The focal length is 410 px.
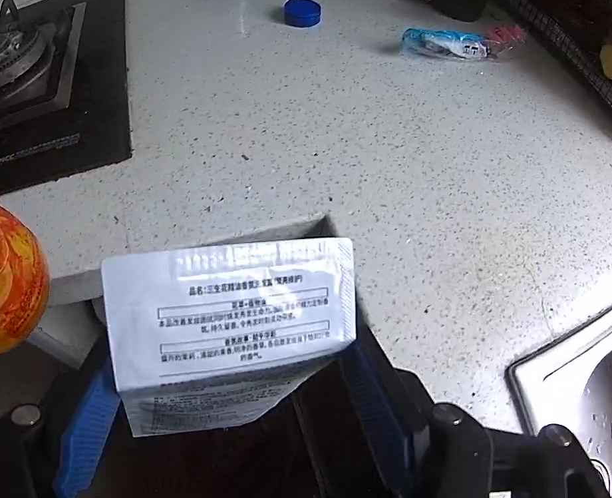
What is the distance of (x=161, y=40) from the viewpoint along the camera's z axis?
397mm

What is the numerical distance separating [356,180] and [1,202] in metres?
0.30

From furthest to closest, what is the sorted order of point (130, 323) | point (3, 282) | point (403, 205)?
point (403, 205) → point (3, 282) → point (130, 323)

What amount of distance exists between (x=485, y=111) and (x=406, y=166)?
13.5cm

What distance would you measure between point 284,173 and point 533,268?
0.21 m

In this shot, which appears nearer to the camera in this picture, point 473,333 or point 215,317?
point 215,317

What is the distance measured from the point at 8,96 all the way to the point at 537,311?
0.54 m

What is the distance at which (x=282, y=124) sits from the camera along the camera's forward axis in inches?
13.29

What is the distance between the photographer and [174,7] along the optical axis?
0.44 metres

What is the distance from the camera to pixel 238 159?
316 millimetres

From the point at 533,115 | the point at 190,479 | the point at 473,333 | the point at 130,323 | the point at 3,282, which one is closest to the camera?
the point at 130,323

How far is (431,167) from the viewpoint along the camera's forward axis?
32.8 cm

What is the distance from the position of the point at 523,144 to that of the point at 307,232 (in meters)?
0.24

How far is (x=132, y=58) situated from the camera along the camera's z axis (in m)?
0.38

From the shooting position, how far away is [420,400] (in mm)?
86

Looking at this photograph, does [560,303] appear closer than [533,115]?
Yes

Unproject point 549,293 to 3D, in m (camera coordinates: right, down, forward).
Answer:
(0.194, 0.036, 0.279)

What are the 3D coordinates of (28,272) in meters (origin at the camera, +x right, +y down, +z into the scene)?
(-0.110, 0.011, 0.136)

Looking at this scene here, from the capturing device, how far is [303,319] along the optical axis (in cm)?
10.0

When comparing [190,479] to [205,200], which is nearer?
[205,200]

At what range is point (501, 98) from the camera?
1.269ft

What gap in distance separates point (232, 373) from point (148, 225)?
216mm

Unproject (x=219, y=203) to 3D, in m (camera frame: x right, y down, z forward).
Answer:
(-0.063, -0.034, 0.295)
